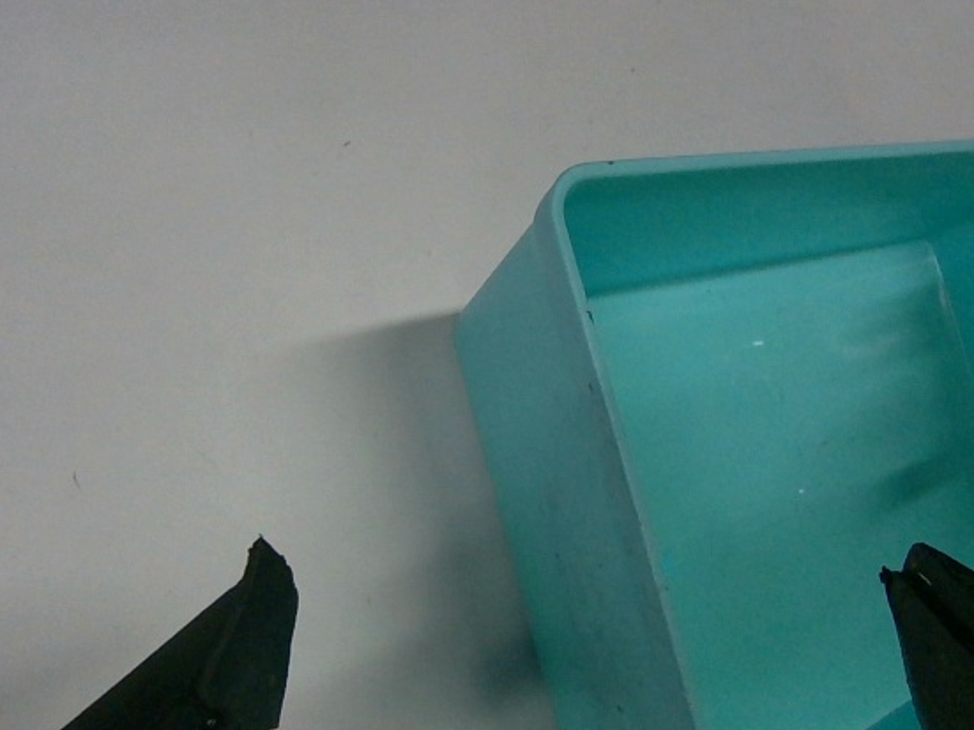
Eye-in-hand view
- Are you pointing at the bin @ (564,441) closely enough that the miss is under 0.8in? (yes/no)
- no
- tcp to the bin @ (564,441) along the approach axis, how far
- 89mm
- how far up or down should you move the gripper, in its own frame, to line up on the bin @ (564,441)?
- 32mm down
